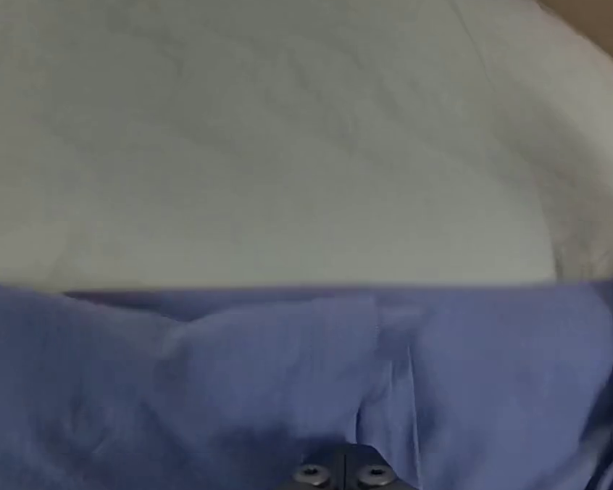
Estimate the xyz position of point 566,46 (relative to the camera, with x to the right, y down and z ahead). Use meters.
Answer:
(0.386, -0.312, 0.496)

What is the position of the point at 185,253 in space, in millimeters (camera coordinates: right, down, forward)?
(-50, 3, 166)

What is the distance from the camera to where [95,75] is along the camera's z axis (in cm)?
25.3

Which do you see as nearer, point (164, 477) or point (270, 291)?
point (164, 477)

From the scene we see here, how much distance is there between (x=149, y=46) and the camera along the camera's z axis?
286mm

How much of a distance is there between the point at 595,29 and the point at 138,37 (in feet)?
2.705

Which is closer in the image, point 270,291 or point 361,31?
point 270,291

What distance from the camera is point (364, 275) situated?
0.558 feet

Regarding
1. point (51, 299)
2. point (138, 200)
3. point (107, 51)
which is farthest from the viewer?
point (107, 51)

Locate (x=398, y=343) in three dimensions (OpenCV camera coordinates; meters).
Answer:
(0.031, 0.034, 0.134)

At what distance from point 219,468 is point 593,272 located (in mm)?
210

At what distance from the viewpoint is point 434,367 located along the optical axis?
131 millimetres

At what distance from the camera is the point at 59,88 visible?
240 millimetres

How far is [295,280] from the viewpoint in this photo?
16.4cm

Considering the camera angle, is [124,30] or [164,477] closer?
[164,477]

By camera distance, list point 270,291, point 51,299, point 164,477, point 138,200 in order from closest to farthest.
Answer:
point 164,477 < point 51,299 < point 270,291 < point 138,200

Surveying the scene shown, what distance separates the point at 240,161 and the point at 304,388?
0.126 m

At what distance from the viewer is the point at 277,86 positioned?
0.259 meters

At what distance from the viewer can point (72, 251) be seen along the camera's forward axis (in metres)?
0.160

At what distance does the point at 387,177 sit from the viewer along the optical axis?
213 millimetres

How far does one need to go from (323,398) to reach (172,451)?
50 mm

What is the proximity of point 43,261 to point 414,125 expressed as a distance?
0.221 meters
